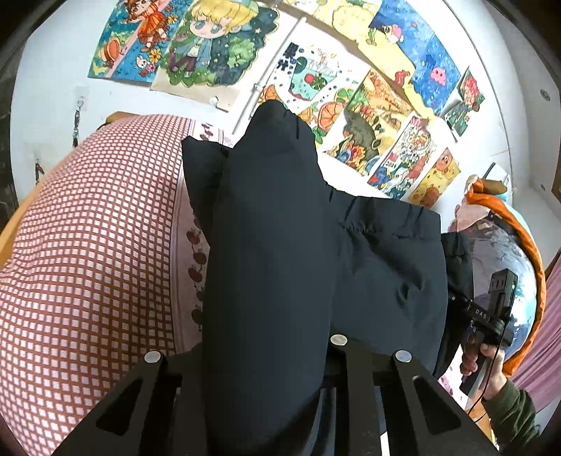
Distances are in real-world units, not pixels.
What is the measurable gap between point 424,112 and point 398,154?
0.230 metres

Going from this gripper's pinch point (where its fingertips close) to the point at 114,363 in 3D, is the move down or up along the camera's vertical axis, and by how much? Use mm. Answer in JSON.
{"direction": "down", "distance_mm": 61}

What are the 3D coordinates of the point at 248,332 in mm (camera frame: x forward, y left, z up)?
(63, 9, -27)

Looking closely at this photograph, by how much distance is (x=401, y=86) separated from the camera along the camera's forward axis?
51.2 cm

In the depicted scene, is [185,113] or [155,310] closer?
[155,310]

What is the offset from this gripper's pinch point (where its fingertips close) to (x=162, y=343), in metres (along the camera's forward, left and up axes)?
(0.024, 0.099, -0.051)

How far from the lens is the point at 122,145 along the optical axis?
226 millimetres

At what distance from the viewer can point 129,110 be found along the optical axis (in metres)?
0.426

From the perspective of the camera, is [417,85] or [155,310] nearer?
[155,310]

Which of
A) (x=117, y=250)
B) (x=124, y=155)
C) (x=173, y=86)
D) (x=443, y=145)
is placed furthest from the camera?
(x=443, y=145)

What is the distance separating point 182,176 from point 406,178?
948 mm

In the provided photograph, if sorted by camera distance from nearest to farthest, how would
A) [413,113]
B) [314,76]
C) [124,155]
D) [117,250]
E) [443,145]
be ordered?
[117,250] < [124,155] < [314,76] < [413,113] < [443,145]

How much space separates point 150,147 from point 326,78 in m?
0.546

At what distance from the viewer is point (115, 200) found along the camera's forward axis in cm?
18.9

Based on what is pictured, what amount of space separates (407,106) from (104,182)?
2.989 feet

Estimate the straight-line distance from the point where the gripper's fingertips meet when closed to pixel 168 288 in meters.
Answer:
0.119

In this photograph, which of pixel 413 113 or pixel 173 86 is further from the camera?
pixel 413 113

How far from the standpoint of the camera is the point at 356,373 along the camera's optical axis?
0.197 feet

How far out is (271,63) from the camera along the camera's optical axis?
1.446ft

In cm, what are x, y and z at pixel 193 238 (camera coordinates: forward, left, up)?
(23.1, 9.4, 0.6)

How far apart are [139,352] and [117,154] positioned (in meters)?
0.249

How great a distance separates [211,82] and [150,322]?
0.589 m

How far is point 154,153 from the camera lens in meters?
0.254

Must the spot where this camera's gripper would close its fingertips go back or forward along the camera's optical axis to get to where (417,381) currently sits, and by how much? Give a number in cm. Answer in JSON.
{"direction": "back", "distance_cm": 7.8}

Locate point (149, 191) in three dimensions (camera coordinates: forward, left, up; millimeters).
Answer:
(225, 155, 64)

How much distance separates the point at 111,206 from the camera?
0.599 ft

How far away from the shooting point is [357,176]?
2.599 ft
